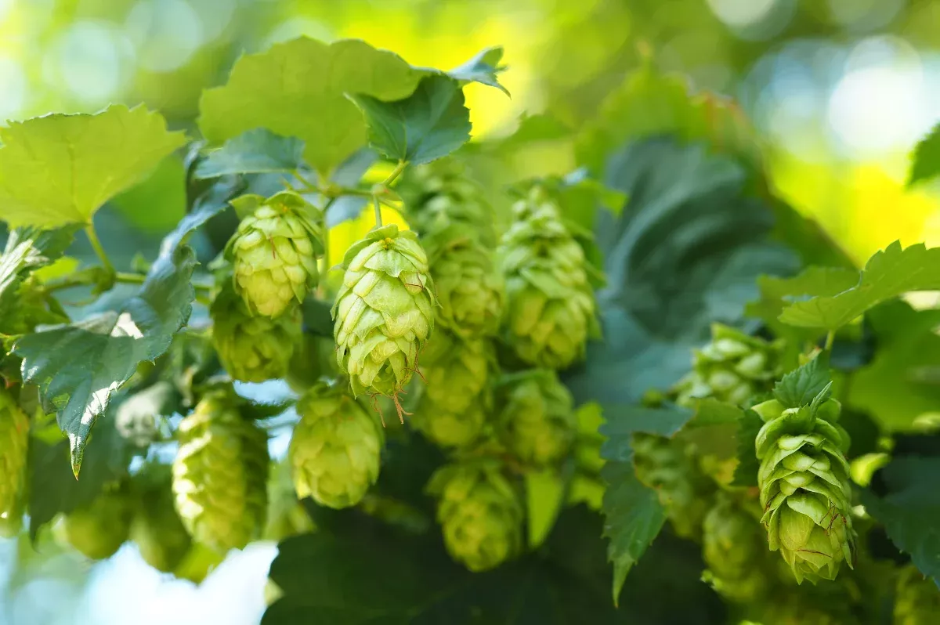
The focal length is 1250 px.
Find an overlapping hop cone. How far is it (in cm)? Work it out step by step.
Position in the image: (805, 487)
Edge pixels: (794, 408), (817, 579)
Span in the image = √((817 - 794)² + (579 - 408)²) = 173 px
Physical span ≈ 3.7 cm
Depth = focal length · physical span / span in the image = 1250 · 3.7 / 173 = 26.7 cm
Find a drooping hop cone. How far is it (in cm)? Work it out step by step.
Position in the image: (545, 287)
Edge pixels: (532, 191), (556, 367)
Span in the image = √((556 - 532)² + (367 - 191)²) = 178 px
Physical span ≈ 4.7 cm
Depth = focal length · physical span / span in the image = 1250 · 4.7 / 178 = 33.0 cm
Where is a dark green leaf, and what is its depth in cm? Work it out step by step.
Position in the image: (418, 121)
Edge pixels: (368, 128), (469, 113)
Span in the image = √((469 - 368)² + (128 - 113)²) = 102 px
Physical span ≈ 2.5 cm
Depth = focal length · physical span / span in the image = 1250 · 2.5 / 102 = 30.6 cm
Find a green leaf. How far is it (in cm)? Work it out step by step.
Position in the image: (113, 340)
Edge pixels: (48, 410), (224, 207)
Span in the image = √((224 - 48)² + (410 - 207)²) = 269 px
Physical span ≈ 6.2 cm
Depth = focal length · physical span / span in the image = 1250 · 6.2 / 269 = 28.8 cm
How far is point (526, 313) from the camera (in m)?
0.323
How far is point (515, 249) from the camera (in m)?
0.334
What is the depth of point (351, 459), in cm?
29.7
